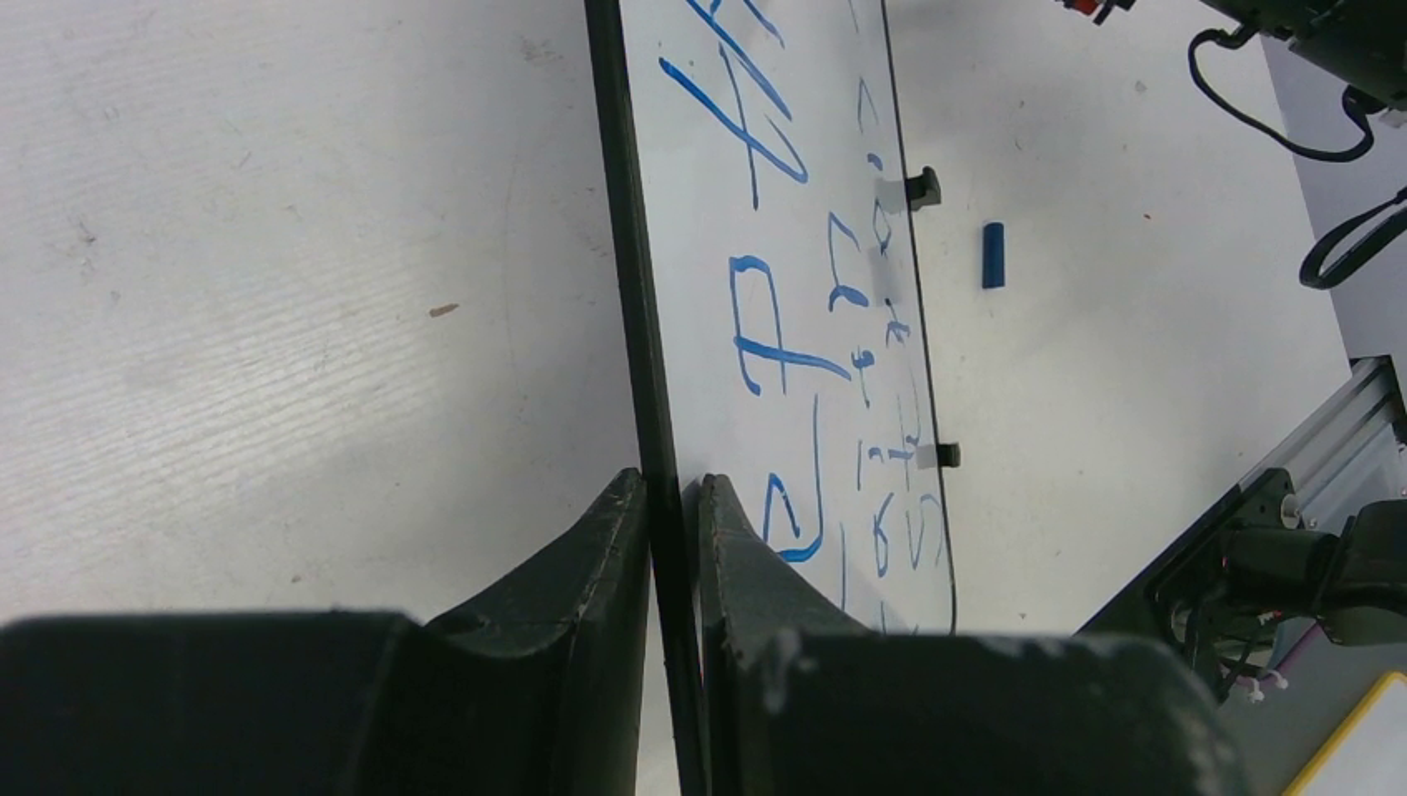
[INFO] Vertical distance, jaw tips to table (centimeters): 18.9
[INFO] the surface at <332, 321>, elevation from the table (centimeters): 0.0
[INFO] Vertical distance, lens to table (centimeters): 32.7
